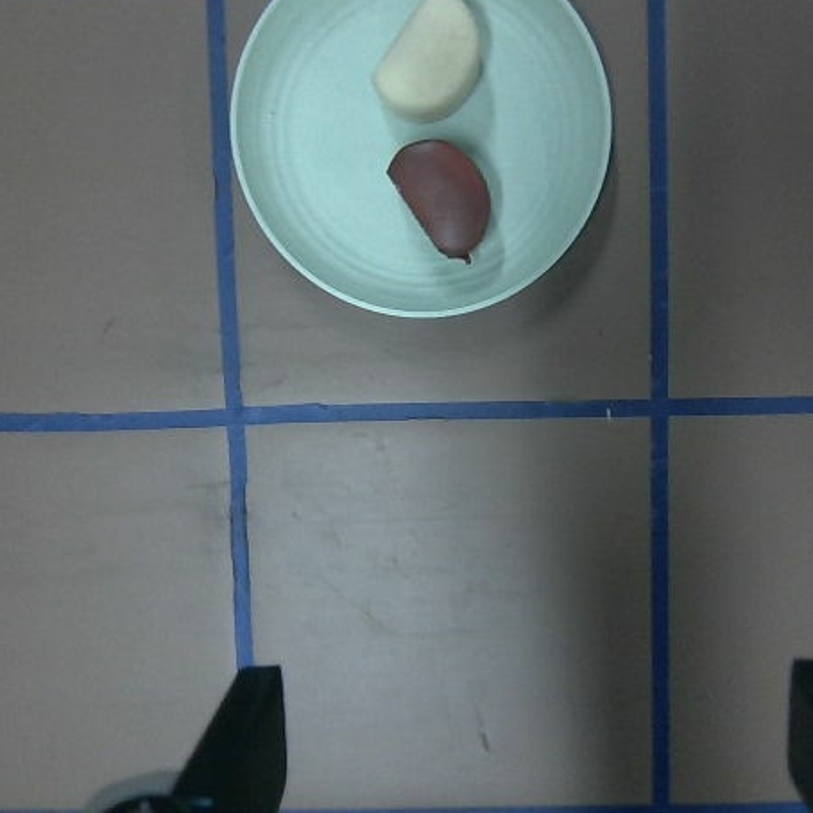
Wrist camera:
Question: how much do we shift the wrist sideways to center the fingers on the plate at pixel (316, 140)
Answer: Left by 3.8 inches

Question: Estimate the distance between the camera and the plate at pixel (316, 140).
Answer: 18.0 inches

